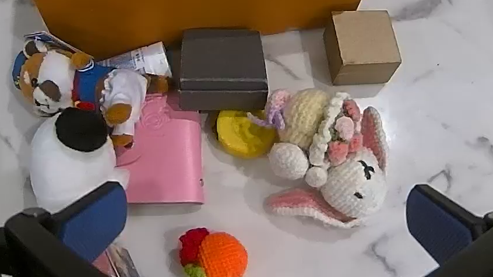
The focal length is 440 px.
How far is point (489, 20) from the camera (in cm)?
44.6
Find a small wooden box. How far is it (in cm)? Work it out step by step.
Position in the image: (361, 46)
Opposite edges: (361, 11), (363, 83)
Size in the image = sqrt((363 - 361)^2 + (83 - 11)^2) = 72 px
Actual size ≈ 6.8 cm
Depth = focal length * actual size / size in the image = 440 * 6.8 / 72 = 41.6 cm
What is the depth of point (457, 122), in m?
0.406
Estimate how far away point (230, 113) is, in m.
0.375
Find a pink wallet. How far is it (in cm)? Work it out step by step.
Position in the image: (164, 160)
Opposite edges: (129, 148), (201, 148)
Size in the image = 201 - 129 = 72 px
Actual size ≈ 6.1 cm
Depth = focal length * actual size / size in the image = 440 * 6.1 / 72 = 37.3 cm
